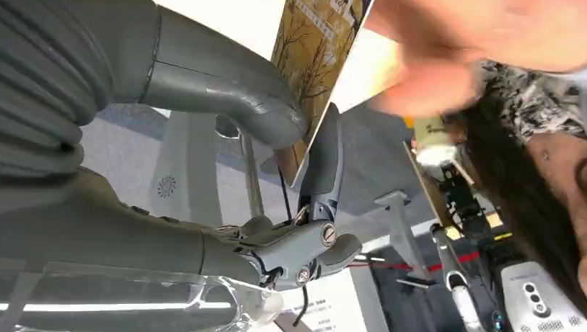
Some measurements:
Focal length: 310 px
Need to know if the surface at <383, 243> is further from the camera than the surface at <523, 296>.
Answer:
Yes.
what depth is the surface at <236, 21> at
Answer in m.
Answer:
0.39 m.
Say the depth of the surface at <555, 325>. Answer in m.
Answer:
1.29 m.
